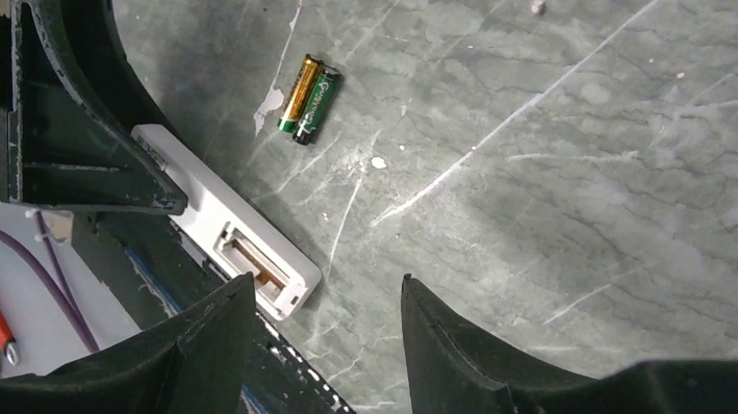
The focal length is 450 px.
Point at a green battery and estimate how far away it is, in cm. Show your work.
Position in the image: (330, 77)
Edge pixels: (302, 143), (333, 68)
Size in the image = √((333 − 302)² + (143 − 68)²) = 81 px
Real size ≈ 4.2 cm
Depth = focal length × real size / size in the image = 450 × 4.2 / 81 = 23.3 cm
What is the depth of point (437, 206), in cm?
21.1
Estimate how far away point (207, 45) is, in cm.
29.0
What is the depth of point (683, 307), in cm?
16.0
